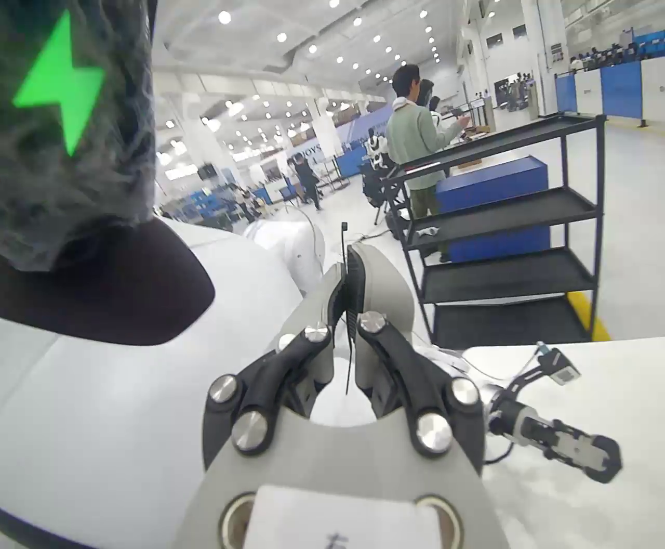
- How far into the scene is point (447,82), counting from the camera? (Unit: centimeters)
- approx. 582.0cm
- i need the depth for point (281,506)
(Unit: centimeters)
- approx. 4.5cm
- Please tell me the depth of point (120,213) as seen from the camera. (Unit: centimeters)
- approx. 16.5cm
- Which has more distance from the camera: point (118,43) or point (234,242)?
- point (234,242)
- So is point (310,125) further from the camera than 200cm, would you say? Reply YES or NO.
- YES
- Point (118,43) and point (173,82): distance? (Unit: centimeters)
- approx. 530.8cm
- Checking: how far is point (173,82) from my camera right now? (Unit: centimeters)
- approx. 379.8cm
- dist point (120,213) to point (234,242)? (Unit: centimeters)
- approx. 13.9cm
